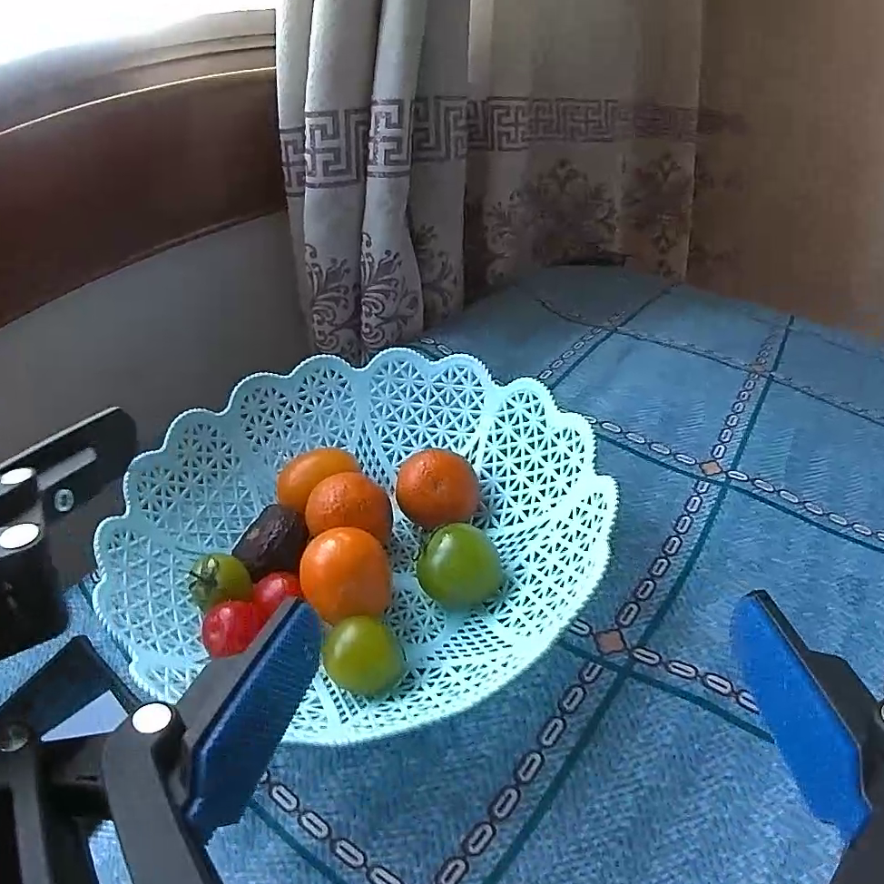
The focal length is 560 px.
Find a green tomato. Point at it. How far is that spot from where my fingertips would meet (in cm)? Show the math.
Where the fingertips would meet: at (531, 601), depth ≈ 12.9 cm
Green tomato: at (457, 569), depth ≈ 21.5 cm
Forward = object depth − fingertip depth = 21.5 − 12.9 = 8.6 cm
Right of the fingertips ≈ -2.8 cm
Down from the fingertips ≈ 1.1 cm
Distance = √(forward² + right² + down²) = √(8.6² + (-2.8)² + 1.1²) = 9.1 cm
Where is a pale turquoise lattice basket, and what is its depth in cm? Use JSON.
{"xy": [195, 491], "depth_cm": 24.0}
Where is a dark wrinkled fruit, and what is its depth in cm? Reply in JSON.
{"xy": [276, 536], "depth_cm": 22.0}
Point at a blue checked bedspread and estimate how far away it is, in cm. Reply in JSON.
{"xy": [604, 844], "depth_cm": 15.1}
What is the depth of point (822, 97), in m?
0.799
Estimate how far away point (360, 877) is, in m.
0.138
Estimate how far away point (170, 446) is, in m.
0.232
